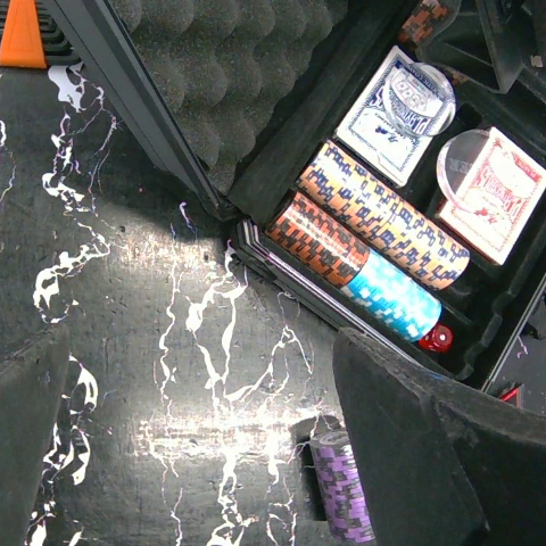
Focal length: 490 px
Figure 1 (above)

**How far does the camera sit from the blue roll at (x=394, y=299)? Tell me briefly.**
The depth of the blue roll at (x=394, y=299) is 13.4 inches.

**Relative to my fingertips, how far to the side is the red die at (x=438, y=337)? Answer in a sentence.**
I need to move sideways to line up with the red die at (x=438, y=337), and the move is 6.9 inches to the right.

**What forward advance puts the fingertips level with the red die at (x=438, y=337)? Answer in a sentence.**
The axial distance from the jaws to the red die at (x=438, y=337) is 4.7 inches.

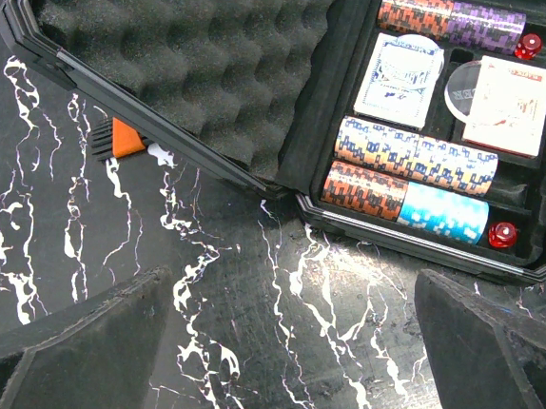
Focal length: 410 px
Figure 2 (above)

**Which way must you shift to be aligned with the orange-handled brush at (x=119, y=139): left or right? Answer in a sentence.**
Compared with the jaws, the orange-handled brush at (x=119, y=139) is off to the left.

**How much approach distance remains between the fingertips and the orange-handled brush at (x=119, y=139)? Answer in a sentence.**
The axial distance from the jaws to the orange-handled brush at (x=119, y=139) is 9.9 inches.

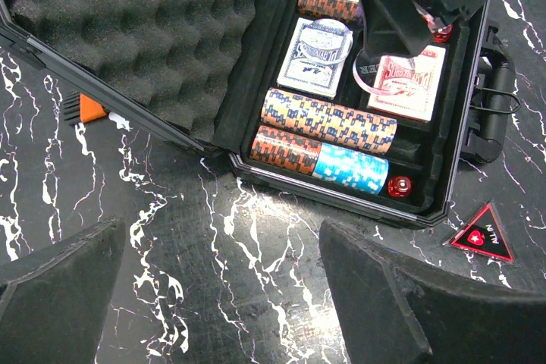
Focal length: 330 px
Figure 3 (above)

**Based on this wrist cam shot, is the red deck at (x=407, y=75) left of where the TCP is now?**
no

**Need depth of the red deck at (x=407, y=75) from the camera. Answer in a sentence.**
From the lens, the red deck at (x=407, y=75) is about 13.9 inches away.

